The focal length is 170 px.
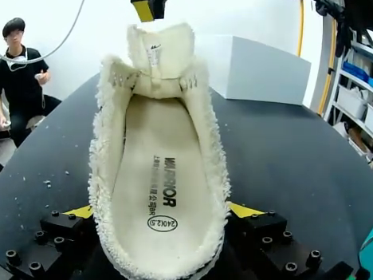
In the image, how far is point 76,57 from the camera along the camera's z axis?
119.5cm

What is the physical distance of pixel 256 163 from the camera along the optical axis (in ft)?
0.60

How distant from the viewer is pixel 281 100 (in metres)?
0.40

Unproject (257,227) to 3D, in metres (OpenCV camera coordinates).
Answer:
(0.035, 0.040, 0.067)

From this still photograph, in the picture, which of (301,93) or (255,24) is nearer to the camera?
(301,93)

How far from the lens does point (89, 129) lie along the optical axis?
0.21 meters

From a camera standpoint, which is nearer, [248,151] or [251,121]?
[248,151]

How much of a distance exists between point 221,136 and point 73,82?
169.0 cm

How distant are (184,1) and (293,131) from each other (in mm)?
1517

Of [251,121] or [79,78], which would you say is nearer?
[251,121]

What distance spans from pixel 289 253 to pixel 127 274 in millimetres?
73

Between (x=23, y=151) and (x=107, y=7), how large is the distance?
1501 mm

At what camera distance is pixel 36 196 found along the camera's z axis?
104mm

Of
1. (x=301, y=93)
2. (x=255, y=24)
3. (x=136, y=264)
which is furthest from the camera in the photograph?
(x=255, y=24)

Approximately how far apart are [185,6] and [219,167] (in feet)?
5.33

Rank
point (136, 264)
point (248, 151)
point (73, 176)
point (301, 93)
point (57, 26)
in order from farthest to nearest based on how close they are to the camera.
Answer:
1. point (57, 26)
2. point (301, 93)
3. point (248, 151)
4. point (73, 176)
5. point (136, 264)

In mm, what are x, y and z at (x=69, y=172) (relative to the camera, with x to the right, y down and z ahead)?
(-117, 33, 138)

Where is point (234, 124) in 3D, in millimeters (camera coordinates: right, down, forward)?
(75, -24, 259)

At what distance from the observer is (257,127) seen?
0.26 m

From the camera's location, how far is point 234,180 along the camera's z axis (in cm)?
15.9

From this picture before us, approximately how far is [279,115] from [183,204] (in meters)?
0.32

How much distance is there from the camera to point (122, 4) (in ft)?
3.32

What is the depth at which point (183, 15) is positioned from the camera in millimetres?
1218
